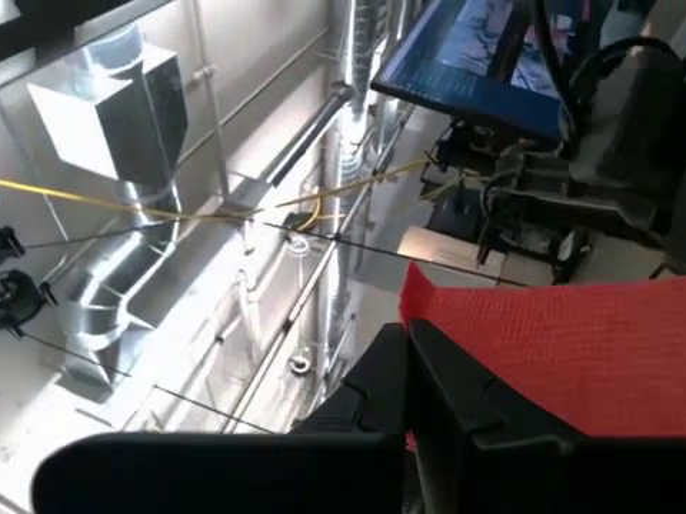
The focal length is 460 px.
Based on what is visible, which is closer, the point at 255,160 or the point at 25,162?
the point at 25,162

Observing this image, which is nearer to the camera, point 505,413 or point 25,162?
point 505,413

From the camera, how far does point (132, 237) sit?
2479 mm

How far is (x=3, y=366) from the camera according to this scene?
7.170ft

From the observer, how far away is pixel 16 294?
1.961 m

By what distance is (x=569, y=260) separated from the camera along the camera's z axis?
399.0 centimetres

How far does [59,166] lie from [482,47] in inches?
78.09

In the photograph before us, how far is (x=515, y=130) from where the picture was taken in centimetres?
83.6

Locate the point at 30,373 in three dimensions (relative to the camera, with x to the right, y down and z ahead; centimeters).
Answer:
(-153.5, 57.5, 233.1)

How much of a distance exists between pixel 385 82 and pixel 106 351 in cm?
228.2

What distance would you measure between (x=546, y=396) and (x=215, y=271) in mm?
3195

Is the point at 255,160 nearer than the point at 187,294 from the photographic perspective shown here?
No

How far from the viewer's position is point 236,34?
3.057 meters

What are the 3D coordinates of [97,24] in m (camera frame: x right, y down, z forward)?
(-0.642, -0.610, 1.243)

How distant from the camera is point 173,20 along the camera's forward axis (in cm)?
253.5

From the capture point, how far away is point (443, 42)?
985mm

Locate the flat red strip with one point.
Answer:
(635,350)

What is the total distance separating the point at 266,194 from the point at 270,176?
0.708 feet
